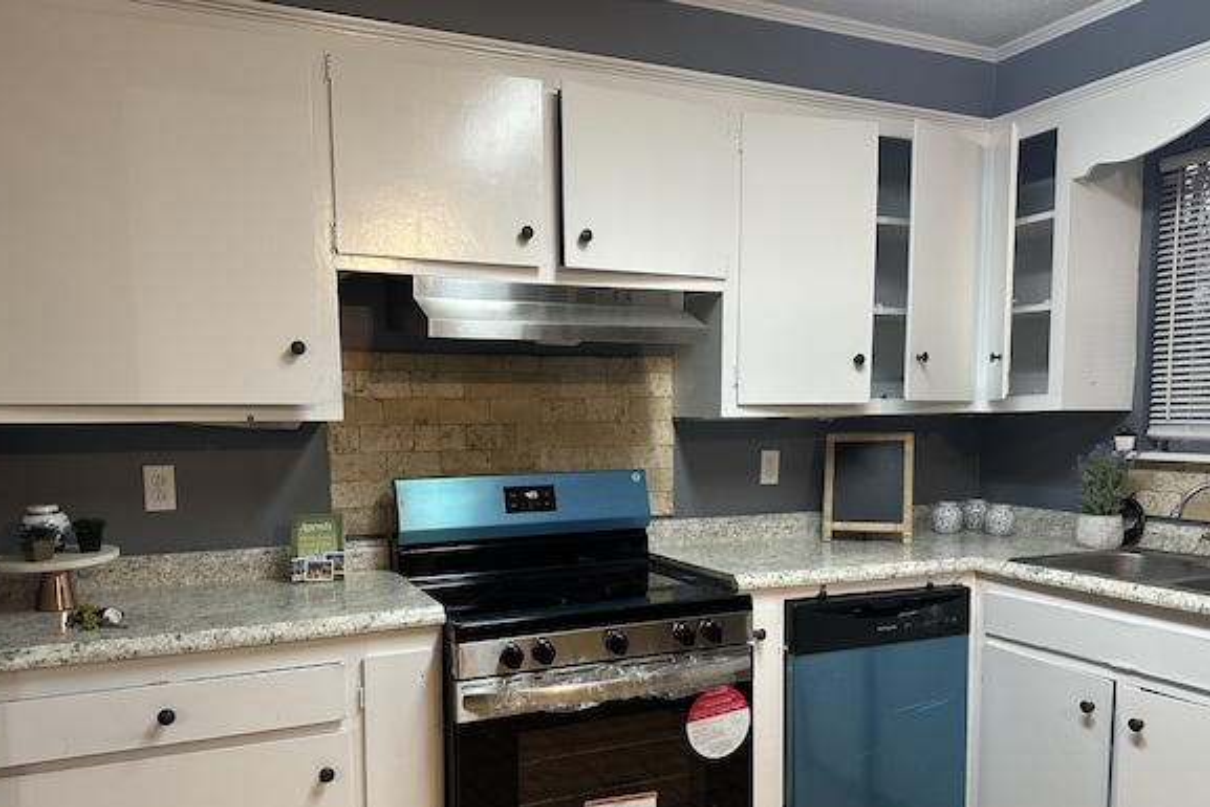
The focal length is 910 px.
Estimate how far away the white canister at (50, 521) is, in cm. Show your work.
Edges: (26, 507), (70, 534)
Actual size: about 11.4 cm
Apparent size = sqrt((70 - 26)^2 + (534 - 507)^2) = 52 px
Depth = focal length * actual size / apparent size = 910 * 11.4 / 52 = 199.5 cm
